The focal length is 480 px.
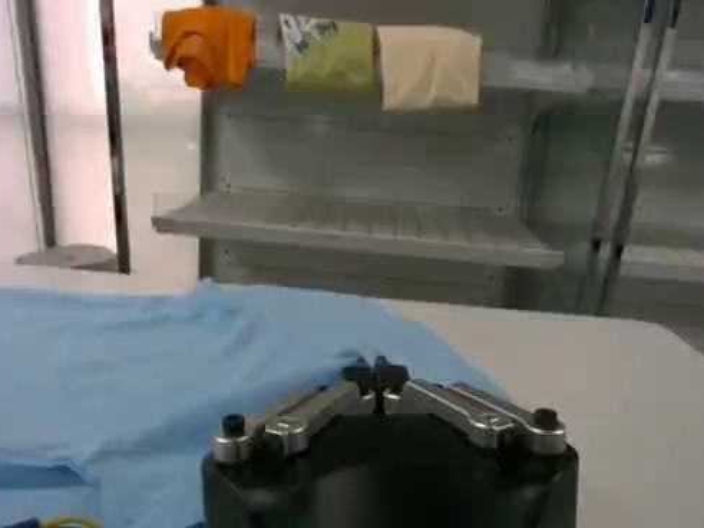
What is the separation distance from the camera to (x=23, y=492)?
0.225 meters

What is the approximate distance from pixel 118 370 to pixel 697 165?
145.1 centimetres

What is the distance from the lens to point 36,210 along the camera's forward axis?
5.666ft

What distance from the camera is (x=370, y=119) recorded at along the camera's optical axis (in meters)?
1.308

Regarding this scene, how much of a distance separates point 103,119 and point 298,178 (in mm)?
758

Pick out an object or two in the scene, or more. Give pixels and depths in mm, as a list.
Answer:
- T-shirt (99, 388): 312 mm

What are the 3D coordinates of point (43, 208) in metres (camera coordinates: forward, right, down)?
(1.713, -1.101, -0.196)

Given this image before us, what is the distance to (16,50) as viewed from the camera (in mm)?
1581

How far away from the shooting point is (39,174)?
168.0 cm

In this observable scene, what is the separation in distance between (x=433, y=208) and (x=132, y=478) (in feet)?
3.851

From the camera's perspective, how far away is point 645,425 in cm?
31.2

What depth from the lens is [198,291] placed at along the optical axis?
469 mm

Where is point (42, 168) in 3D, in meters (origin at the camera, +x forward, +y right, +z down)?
(1.678, -1.083, -0.332)

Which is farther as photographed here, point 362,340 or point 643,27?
point 643,27

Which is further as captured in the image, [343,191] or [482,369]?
[343,191]

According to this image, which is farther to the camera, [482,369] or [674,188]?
[674,188]

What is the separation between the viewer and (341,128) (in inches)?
52.02

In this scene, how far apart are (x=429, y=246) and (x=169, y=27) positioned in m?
0.682
